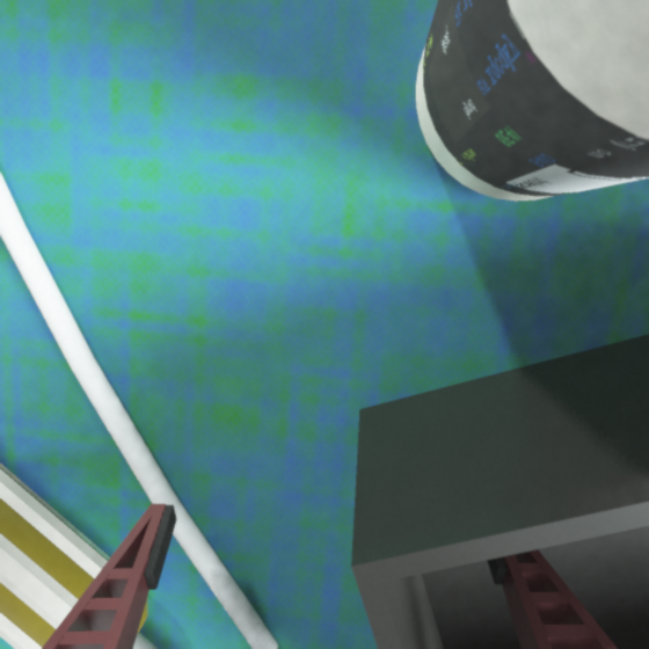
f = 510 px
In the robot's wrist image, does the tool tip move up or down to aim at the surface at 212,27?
up
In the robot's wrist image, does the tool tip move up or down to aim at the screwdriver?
down
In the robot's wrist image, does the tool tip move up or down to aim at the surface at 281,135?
up
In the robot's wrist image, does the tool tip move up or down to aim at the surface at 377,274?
up
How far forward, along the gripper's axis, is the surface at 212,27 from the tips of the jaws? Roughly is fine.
2 in
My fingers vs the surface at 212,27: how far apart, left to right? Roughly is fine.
1 in to the left
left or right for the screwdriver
left
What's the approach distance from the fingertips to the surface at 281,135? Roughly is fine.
2 in
